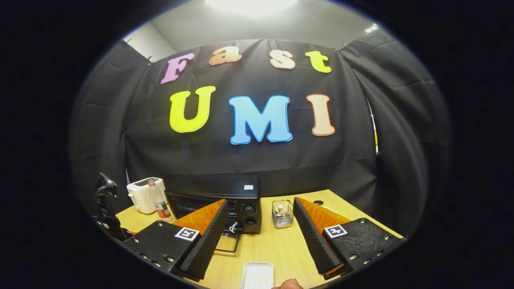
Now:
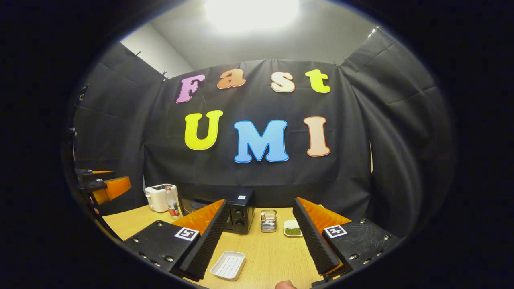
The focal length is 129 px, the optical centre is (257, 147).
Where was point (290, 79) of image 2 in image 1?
[290, 57]
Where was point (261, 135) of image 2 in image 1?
[261, 111]
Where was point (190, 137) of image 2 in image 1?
[176, 118]
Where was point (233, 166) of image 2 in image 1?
[229, 150]
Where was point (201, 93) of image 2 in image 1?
[190, 71]
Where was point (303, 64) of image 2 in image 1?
[302, 45]
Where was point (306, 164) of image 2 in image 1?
[312, 144]
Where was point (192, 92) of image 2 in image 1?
[180, 70]
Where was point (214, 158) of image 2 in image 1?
[205, 141]
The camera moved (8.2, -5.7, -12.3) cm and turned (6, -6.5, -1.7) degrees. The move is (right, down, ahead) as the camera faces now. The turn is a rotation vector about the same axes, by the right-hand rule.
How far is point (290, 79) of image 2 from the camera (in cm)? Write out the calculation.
In image 1: (290, 57)
Lens distortion: too large to triangulate
Depth by eye ~ 86.9 cm
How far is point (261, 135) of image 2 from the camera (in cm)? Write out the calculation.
In image 1: (261, 111)
Lens distortion: too large to triangulate
Depth by eye ~ 83.9 cm
